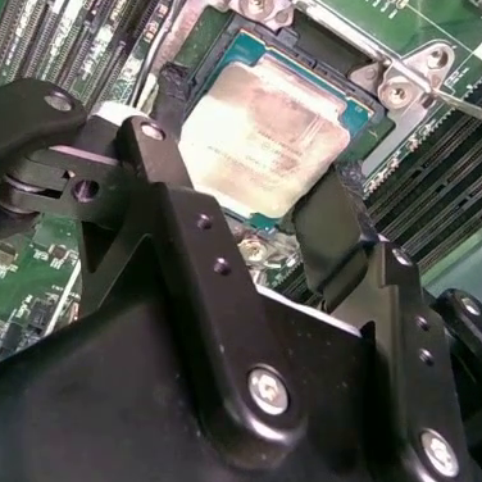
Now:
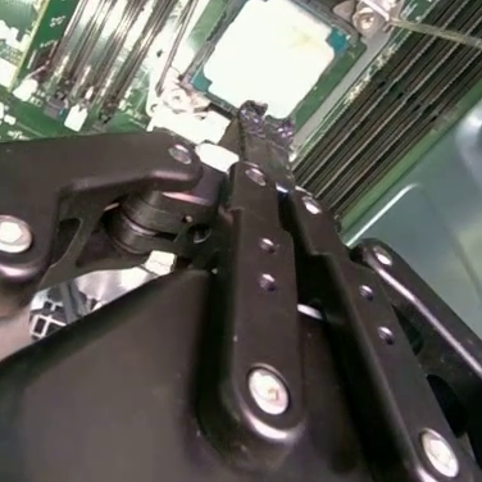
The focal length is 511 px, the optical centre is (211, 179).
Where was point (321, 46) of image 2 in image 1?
[331, 127]
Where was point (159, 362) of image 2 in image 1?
on the gripper
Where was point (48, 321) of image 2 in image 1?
out of view
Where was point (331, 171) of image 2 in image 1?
hidden
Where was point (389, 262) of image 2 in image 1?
on the gripper
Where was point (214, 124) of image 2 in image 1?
hidden
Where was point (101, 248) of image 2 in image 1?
on the gripper
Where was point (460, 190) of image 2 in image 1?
out of view
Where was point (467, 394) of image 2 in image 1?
on the gripper
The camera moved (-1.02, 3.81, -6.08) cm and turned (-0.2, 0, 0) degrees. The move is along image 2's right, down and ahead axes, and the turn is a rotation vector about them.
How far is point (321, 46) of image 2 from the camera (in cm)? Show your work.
Same point in image 1: (331, 127)
Lens distortion: small
With the camera's turn undone = (331, 127) rotated by (0.2, 0, 0) degrees = (331, 125)
Parallax in y = 125 - 46 = 79 px
Pixels from centre = 125 - 179 = -54 px
Depth = (focal length * move down - pixels from centre * move ahead) / parallax = (511 * 3.81 - (-54) * (-6.08)) / 79 = (1946.91 - 328.32) / 79 = 1618.59 / 79 = 20.5 cm
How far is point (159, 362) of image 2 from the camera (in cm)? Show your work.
Same point in image 1: it moves with the camera, so can't triangulate
Depth ~ 6.8 cm
